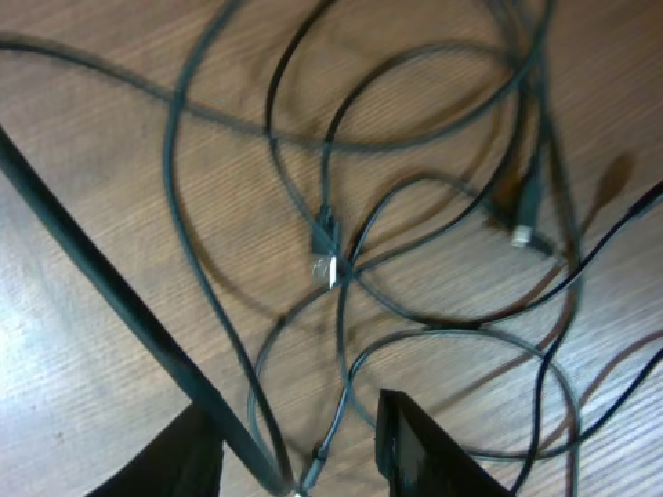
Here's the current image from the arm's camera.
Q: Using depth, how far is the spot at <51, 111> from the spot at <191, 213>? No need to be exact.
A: That's roughly 7 centimetres.
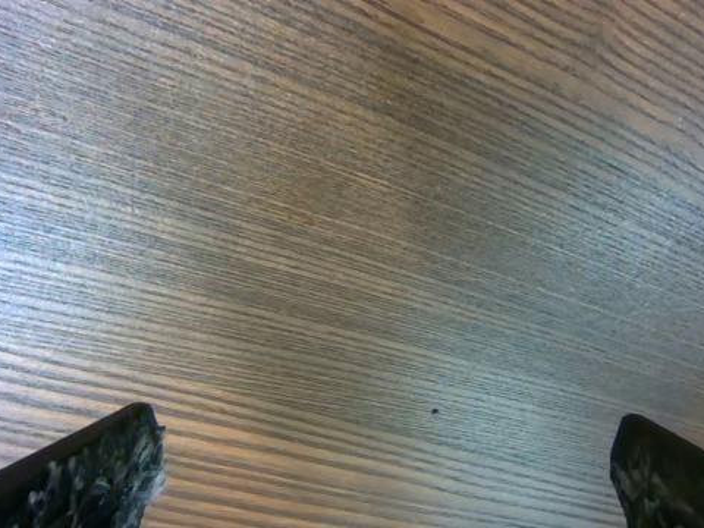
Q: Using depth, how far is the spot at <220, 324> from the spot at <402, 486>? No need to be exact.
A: That's roughly 10 centimetres.
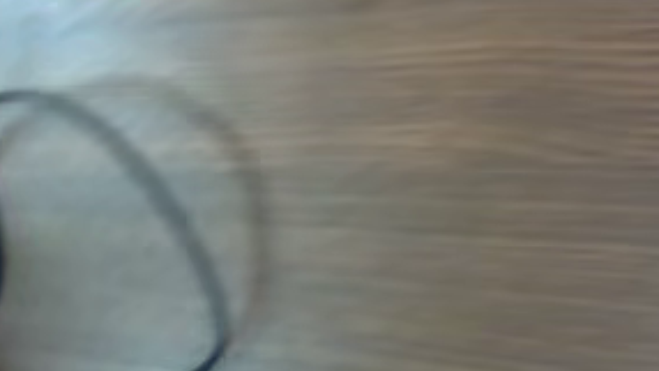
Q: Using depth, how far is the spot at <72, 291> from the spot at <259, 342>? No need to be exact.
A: That's roughly 8 centimetres.
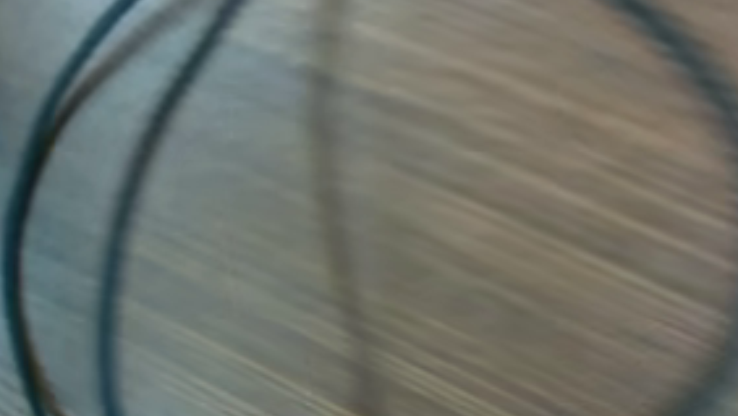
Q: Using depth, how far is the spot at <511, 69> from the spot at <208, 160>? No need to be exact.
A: That's roughly 8 centimetres.
